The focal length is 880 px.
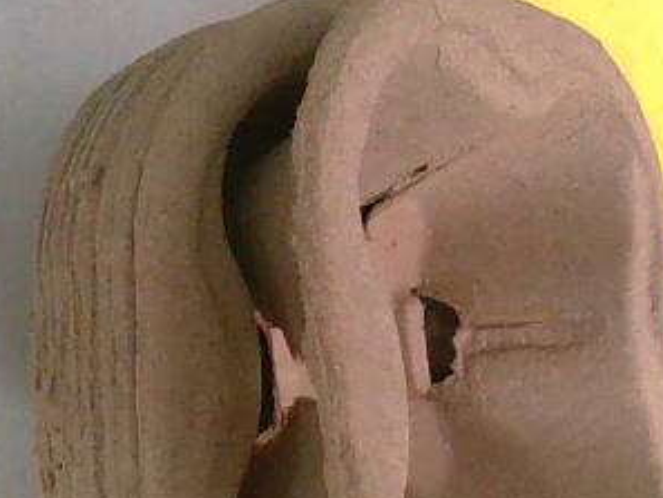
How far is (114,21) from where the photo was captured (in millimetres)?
189

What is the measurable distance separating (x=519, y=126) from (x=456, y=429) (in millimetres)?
53

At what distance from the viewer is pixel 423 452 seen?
0.467 feet

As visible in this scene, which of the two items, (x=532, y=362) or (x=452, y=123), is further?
(x=532, y=362)

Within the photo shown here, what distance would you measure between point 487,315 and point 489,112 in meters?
0.040

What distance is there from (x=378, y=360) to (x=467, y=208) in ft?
0.166

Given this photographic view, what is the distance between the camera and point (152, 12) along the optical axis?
0.643ft

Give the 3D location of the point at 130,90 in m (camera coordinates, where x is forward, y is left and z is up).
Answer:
(0.114, 0.025, 0.020)

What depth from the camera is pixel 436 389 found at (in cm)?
14.6

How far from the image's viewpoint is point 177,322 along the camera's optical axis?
102mm

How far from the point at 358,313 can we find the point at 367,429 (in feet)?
0.039

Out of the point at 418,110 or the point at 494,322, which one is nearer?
the point at 418,110

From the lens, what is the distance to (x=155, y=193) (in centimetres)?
10.2

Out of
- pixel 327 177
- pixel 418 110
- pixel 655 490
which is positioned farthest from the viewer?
pixel 655 490

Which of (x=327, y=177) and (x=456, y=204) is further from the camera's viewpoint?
(x=456, y=204)

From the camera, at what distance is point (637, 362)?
13.3 centimetres

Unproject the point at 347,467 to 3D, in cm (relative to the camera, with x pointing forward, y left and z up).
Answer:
(8.7, -0.2, -2.2)

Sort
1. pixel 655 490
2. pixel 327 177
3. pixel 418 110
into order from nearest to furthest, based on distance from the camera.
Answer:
pixel 327 177, pixel 418 110, pixel 655 490

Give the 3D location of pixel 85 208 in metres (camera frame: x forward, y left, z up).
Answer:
(0.111, 0.031, 0.005)

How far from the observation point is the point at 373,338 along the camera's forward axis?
0.090 meters

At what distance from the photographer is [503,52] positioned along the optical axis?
0.109 m

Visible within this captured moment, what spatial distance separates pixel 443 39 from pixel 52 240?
0.057 m
